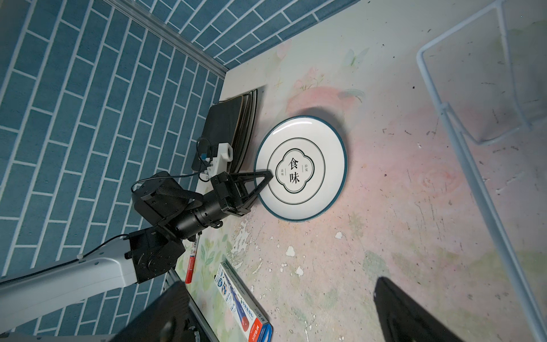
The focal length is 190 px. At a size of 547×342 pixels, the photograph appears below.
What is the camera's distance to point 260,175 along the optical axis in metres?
0.370

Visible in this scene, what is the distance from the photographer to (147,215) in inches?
11.58

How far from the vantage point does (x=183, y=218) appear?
1.095 ft

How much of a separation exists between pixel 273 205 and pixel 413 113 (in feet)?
0.843

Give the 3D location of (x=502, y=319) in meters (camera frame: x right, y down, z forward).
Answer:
(0.206, 0.120, 0.175)

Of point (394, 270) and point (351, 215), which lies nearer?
point (394, 270)

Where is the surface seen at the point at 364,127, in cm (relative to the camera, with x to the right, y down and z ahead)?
(13.7, -7.6, 30.6)

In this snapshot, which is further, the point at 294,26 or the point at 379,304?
the point at 294,26

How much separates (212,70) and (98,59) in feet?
1.074

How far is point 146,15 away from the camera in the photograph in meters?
0.581

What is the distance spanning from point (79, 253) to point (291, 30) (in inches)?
32.46

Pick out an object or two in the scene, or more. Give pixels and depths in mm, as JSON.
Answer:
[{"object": "round plate", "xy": [300, 169], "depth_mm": 365}]

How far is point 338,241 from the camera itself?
296mm

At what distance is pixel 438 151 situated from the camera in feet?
0.770

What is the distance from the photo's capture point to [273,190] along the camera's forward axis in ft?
1.264

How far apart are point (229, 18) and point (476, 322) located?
2.337ft

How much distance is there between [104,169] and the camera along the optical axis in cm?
56.7

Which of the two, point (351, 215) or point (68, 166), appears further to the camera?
point (68, 166)
